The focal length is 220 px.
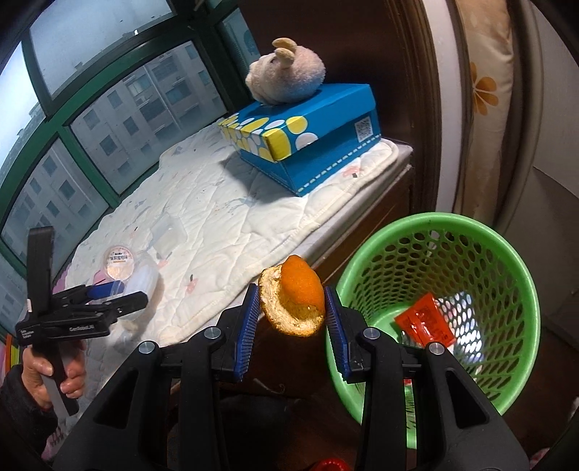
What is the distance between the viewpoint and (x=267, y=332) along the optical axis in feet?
0.792

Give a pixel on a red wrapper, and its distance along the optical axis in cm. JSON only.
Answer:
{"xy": [425, 321], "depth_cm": 32.8}

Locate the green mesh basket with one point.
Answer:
(521, 286)

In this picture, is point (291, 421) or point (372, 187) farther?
point (291, 421)

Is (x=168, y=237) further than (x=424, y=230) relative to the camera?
Yes

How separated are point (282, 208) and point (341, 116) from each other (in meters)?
0.125

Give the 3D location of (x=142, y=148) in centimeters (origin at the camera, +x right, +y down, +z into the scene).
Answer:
(-56.1, -32.1, 65.9)

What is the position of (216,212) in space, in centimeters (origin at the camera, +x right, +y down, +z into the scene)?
(-11.0, -3.2, 31.5)

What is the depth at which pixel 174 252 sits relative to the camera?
290 mm

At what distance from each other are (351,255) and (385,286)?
0.106m

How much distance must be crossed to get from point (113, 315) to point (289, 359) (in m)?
0.271

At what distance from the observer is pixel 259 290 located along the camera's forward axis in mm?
121

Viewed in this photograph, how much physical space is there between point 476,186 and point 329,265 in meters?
0.586

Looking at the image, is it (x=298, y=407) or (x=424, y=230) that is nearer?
(x=424, y=230)

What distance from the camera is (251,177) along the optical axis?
13.43 inches

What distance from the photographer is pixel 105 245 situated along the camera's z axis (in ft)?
1.480

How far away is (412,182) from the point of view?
312 millimetres

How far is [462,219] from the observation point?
22.4 centimetres

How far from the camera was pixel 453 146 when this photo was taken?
43.9 cm
